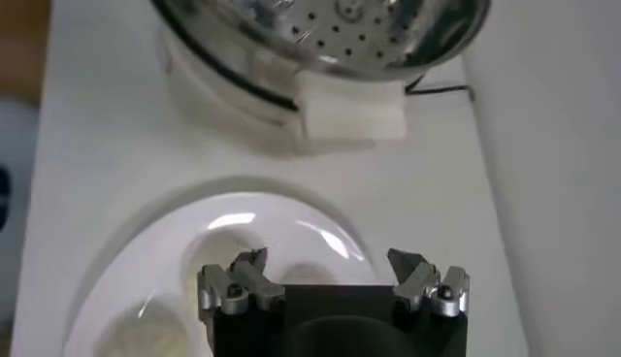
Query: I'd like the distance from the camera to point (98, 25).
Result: ~368 millimetres
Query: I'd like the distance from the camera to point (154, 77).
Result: ~372 millimetres
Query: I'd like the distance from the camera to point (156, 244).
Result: ~302 millimetres
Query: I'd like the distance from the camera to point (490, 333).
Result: ~428 millimetres
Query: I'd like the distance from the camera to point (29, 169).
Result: ~730 millimetres
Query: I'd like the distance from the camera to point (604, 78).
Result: ~376 millimetres
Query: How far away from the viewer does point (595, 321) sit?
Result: ~386 millimetres
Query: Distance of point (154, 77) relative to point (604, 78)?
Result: ~527 millimetres
